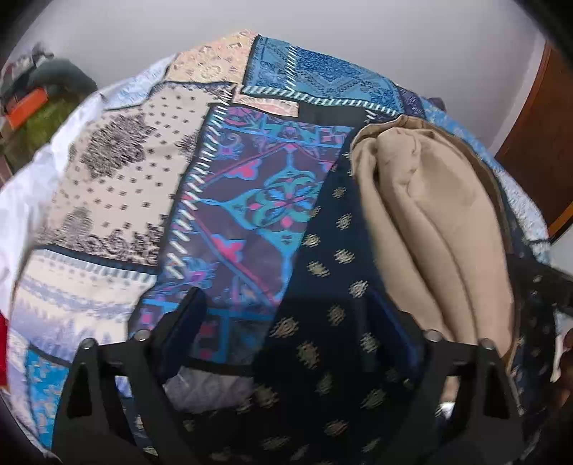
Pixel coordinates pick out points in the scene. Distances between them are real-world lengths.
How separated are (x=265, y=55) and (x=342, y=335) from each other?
370mm

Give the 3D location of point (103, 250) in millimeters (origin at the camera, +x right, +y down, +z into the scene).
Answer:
(-158, 17, 141)

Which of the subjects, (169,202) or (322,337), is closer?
(322,337)

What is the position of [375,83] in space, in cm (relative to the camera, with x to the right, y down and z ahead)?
(15.1, -25.1, 29.3)

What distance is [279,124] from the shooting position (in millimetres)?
250

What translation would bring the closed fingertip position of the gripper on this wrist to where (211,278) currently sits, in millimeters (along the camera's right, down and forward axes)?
(-53, -1, 15)

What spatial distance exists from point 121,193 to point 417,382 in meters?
0.249

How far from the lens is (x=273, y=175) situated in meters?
0.219

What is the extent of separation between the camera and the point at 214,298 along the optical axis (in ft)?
0.426

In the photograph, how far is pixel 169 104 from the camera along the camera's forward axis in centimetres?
21.8

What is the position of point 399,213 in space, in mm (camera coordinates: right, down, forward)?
(67, -10, 119)

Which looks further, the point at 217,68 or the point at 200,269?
the point at 217,68

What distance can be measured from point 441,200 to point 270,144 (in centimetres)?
18.7

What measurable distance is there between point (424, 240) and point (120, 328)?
8.00 inches

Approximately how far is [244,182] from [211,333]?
0.141 meters

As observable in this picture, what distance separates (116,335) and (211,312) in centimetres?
7.9

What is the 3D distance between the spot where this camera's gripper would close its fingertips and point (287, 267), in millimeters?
16

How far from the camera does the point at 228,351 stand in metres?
0.108

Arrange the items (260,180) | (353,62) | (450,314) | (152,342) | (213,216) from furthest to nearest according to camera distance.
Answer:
(353,62) → (260,180) → (213,216) → (450,314) → (152,342)

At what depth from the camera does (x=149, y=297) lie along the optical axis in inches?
5.07

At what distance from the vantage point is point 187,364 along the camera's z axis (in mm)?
101

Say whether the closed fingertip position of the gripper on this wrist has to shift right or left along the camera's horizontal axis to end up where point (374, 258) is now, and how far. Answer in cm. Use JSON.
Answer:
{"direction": "right", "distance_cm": 4.9}

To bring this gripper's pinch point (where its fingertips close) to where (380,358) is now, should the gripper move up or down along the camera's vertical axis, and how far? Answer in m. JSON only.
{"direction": "down", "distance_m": 0.025}

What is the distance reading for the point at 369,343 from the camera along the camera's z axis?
87 millimetres

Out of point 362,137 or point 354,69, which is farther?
point 354,69

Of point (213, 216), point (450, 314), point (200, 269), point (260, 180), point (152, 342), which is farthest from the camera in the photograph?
point (260, 180)

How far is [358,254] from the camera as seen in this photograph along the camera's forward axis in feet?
0.382
